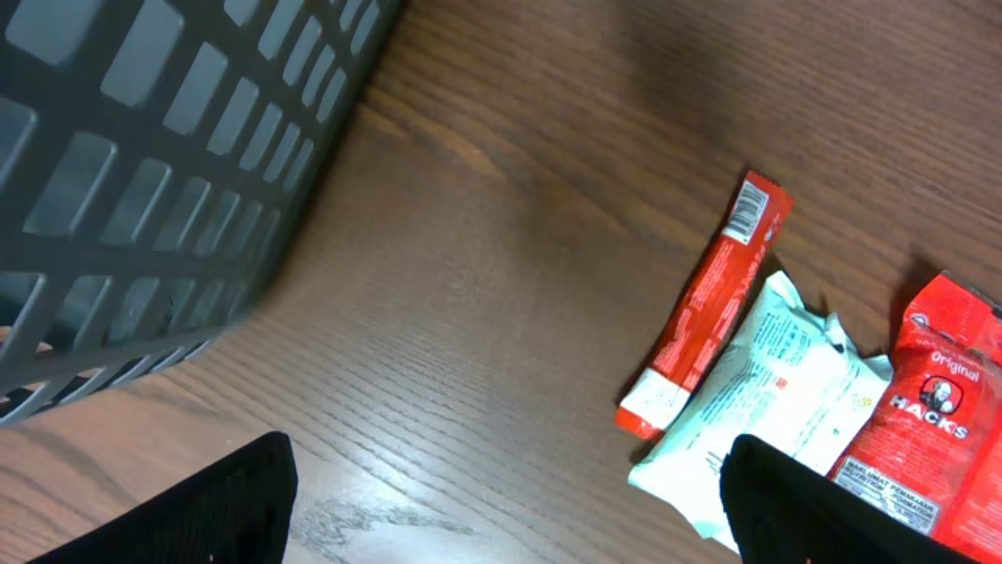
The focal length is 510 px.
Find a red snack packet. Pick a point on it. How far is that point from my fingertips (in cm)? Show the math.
Where the fingertips would meet: pixel (499, 462), depth ≈ 9.5 cm
Red snack packet: pixel (700, 321), depth ≈ 26.8 cm
Forward = object depth - fingertip depth = 26.8 - 9.5 = 17.3 cm
Right of the fingertips ≈ 10.4 cm
Down from the fingertips ≈ -1.3 cm
Total distance = sqrt(forward^2 + right^2 + down^2) = sqrt(17.3^2 + 10.4^2 + (-1.3)^2) = 20.2 cm
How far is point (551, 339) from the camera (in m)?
0.279
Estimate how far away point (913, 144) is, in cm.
28.3
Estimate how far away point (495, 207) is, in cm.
28.4
